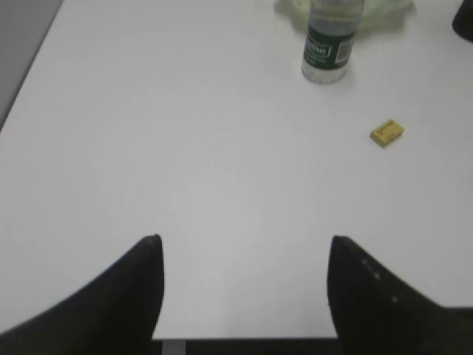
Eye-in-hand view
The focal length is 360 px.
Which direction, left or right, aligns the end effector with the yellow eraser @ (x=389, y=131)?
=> right
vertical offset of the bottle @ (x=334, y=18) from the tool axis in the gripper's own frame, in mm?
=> up: 78 mm
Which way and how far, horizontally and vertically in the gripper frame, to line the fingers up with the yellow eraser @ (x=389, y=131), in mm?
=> right: 170 mm, down: 41 mm
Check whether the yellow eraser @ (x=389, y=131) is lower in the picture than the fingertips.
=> no
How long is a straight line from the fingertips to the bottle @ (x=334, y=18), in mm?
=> approx. 353 mm
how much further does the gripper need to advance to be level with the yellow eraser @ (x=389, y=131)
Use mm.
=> approx. 302 mm
